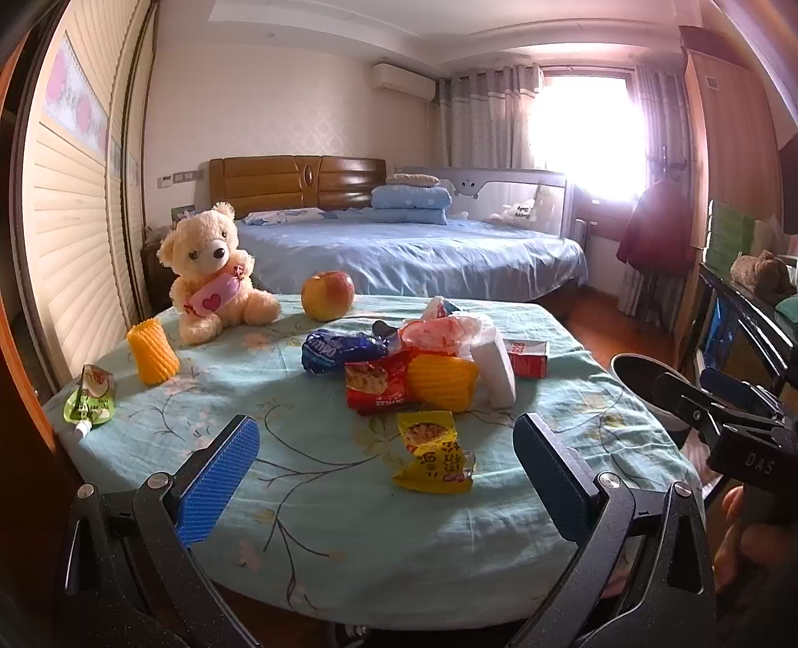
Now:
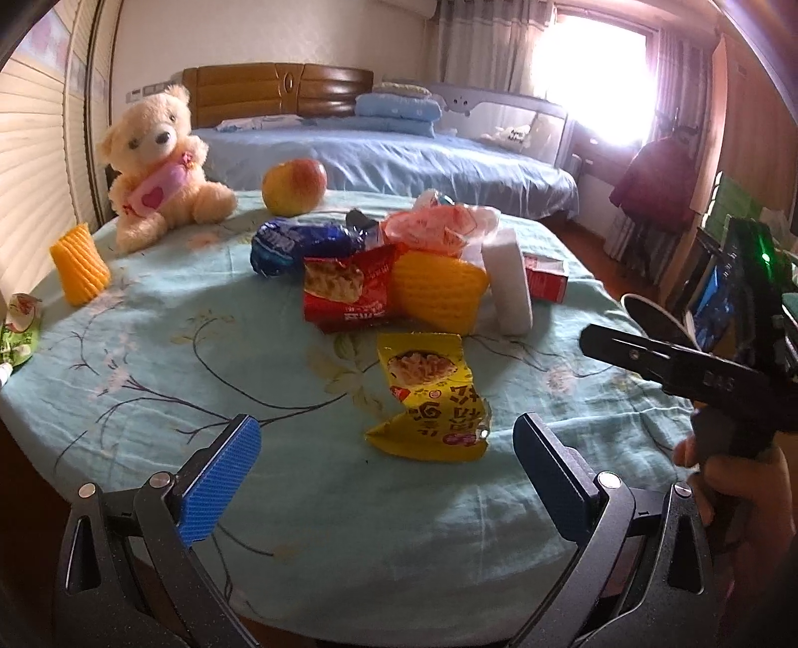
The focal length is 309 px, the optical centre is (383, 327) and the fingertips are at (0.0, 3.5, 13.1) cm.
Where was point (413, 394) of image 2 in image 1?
[419, 448]
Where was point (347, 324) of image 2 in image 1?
[378, 409]
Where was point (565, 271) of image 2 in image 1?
[548, 351]
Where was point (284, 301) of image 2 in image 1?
[330, 392]
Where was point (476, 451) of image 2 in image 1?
[465, 485]
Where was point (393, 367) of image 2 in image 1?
[408, 434]
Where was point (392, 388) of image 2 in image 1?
[407, 446]
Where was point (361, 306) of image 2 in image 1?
[387, 396]
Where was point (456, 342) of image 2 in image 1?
[449, 416]
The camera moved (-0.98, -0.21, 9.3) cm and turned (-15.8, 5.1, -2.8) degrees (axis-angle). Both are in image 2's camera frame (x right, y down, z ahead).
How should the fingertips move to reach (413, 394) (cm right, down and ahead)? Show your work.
In image 1: (419, 448)
Lens distortion: too large to triangulate
Depth by eye ≈ 13.9 cm
Right of the camera = (x − centre x) × depth ÷ focal length = (413 − 383) × 13.9 ÷ 309 = 1.3 cm
Down from the camera = (y − centre y) × depth ÷ focal length = (394 − 327) × 13.9 ÷ 309 = 3.0 cm
Offset = (right, down, depth) − fingertips = (1.3, 3.0, 13.9) − (0.0, 3.5, 13.1) = (1.3, -0.5, 0.8) cm
Would the fingertips close on that exact spot? maybe
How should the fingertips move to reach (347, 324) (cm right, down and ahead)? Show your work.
In image 1: (378, 409)
Lens distortion: small
Corrected for the turn = (378, 409) rotated by (15.8, -5.1, 2.8) degrees = (349, 321)
Parallax in y = 321 − 324 = -3 px, too small to triangulate
Depth by eye ≈ 21.4 cm
Right of the camera = (x − centre x) × depth ÷ focal length = (347 − 383) × 21.4 ÷ 309 = -2.5 cm
Down from the camera = (y − centre y) × depth ÷ focal length = (324 − 327) × 21.4 ÷ 309 = -0.2 cm
Offset = (right, down, depth) − fingertips = (-2.5, -0.2, 21.4) − (0.0, 3.5, 13.1) = (-2.5, -3.7, 8.3) cm
Would the fingertips close on that exact spot? no
